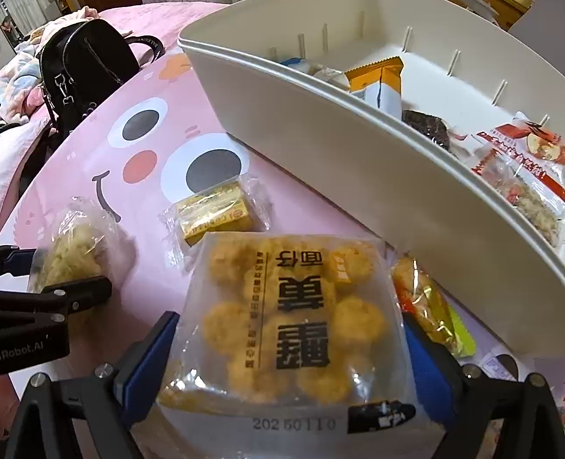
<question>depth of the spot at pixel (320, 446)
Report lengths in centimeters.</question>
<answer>Somewhere near 5.6 cm.</answer>
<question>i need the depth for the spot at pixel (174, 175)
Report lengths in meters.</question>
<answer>The depth is 0.185 m.</answer>
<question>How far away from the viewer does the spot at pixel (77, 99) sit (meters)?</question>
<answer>Estimated at 0.385 m.</answer>
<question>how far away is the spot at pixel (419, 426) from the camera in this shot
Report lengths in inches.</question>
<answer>Roughly 2.3 in from the viewpoint.</answer>
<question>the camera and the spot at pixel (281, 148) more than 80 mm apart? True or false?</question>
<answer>True.</answer>
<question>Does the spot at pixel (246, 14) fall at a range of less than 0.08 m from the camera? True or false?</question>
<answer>False.</answer>
